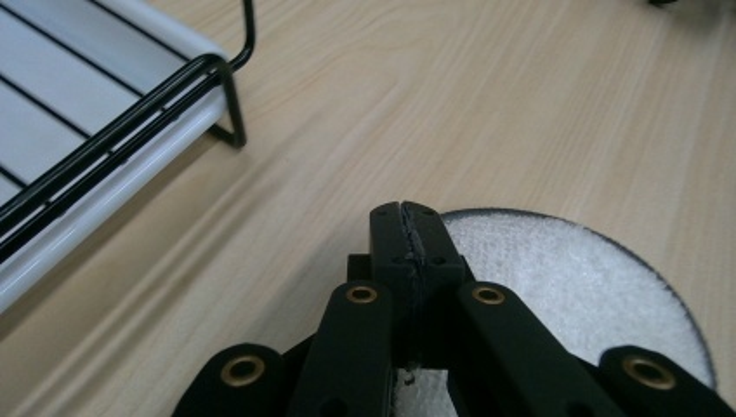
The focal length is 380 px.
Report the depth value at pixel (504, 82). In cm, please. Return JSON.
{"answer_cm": 17.2}
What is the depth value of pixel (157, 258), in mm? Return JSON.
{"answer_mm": 118}
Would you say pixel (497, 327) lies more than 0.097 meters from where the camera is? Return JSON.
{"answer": false}
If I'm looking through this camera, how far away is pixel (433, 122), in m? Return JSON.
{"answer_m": 0.156}
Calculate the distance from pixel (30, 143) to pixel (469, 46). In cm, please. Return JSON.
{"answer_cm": 18.1}
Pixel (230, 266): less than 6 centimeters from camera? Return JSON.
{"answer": false}
